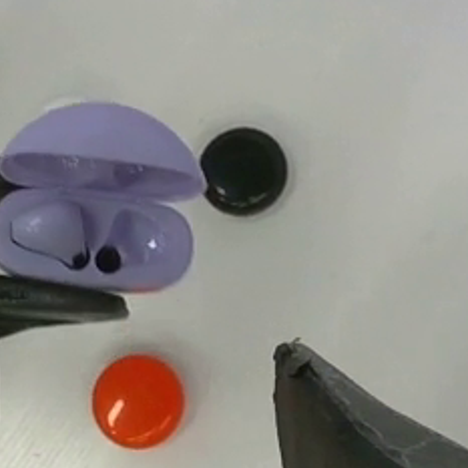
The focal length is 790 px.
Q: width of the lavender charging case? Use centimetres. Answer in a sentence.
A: The width across the lavender charging case works out to 4 centimeters.
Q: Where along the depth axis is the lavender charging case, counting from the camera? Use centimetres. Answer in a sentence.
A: Seen from the camera, the lavender charging case lies at a depth of 17 centimeters.
